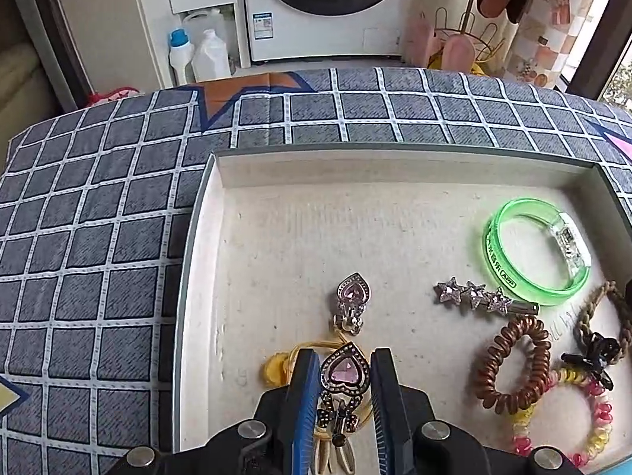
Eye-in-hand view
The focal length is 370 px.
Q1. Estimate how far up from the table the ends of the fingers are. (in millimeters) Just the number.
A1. 60

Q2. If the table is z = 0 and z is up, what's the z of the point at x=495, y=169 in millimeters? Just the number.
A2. 16

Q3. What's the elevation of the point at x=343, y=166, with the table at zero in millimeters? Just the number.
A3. 17

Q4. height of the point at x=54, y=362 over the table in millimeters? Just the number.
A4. 0

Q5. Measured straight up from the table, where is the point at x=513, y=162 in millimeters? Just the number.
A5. 24

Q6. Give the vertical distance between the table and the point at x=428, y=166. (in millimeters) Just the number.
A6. 17

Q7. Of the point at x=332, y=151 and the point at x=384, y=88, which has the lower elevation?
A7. point at x=384, y=88

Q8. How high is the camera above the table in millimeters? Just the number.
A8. 191

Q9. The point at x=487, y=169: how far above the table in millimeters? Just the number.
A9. 16

